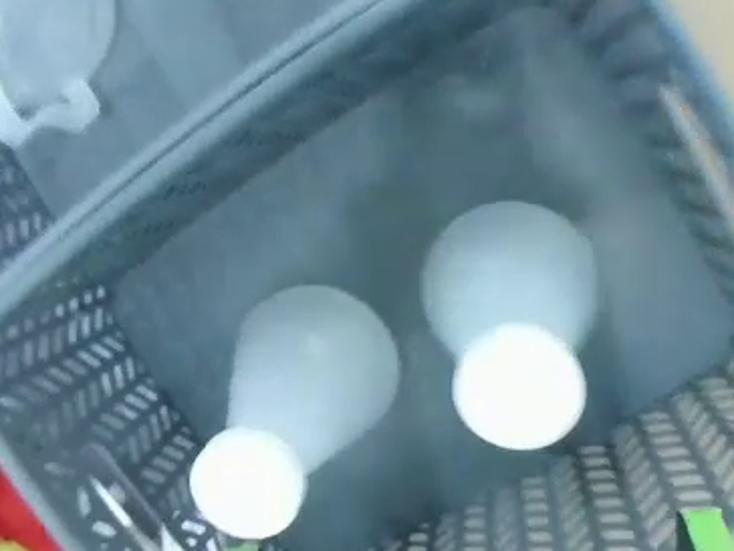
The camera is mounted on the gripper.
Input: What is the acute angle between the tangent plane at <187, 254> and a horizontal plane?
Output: Approx. 1 degree.
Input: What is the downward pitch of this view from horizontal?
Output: Approx. 74 degrees.
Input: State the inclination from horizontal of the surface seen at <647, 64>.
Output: Approx. 87 degrees.
